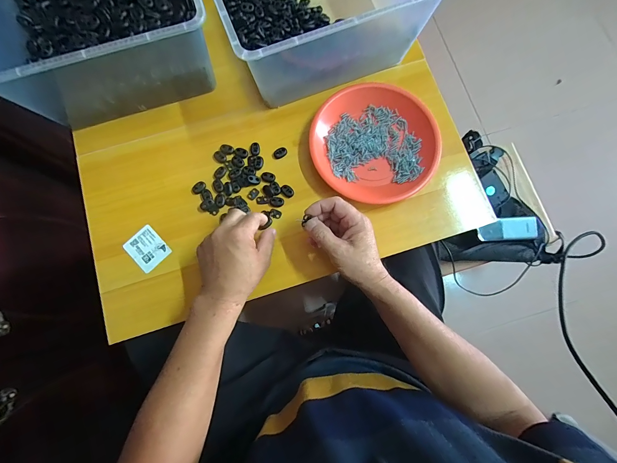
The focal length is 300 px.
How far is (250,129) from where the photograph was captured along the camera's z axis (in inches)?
20.64

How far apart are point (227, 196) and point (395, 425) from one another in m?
0.362

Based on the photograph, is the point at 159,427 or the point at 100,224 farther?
the point at 100,224

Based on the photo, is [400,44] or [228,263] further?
[400,44]

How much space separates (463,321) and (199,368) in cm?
80.3

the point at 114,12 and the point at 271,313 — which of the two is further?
the point at 271,313

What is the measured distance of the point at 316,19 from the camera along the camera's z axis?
50.8 cm

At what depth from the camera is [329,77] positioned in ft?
1.509

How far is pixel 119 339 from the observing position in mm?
424

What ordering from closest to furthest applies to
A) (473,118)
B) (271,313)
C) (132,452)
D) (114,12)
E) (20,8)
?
(132,452) → (114,12) → (20,8) → (271,313) → (473,118)

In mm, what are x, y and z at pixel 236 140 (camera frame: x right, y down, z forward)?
(-120, -151, 495)

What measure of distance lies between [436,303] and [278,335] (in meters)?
0.284

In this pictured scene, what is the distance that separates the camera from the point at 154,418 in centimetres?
30.4

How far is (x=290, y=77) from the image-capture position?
17.66 inches

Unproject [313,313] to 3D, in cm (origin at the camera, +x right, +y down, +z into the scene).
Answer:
(1.6, 25.6, 93.0)

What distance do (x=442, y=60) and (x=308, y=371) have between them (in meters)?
1.249

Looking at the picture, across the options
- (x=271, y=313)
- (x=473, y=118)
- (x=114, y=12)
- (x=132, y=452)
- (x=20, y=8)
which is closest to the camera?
(x=132, y=452)

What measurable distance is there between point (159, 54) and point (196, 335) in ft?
1.259

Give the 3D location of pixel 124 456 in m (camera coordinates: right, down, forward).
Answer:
(-0.182, 0.222, 0.295)

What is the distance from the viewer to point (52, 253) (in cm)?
54.6

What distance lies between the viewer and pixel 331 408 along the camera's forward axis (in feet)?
1.088

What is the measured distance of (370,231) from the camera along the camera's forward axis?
38.6 cm

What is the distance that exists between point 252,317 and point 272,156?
0.586m
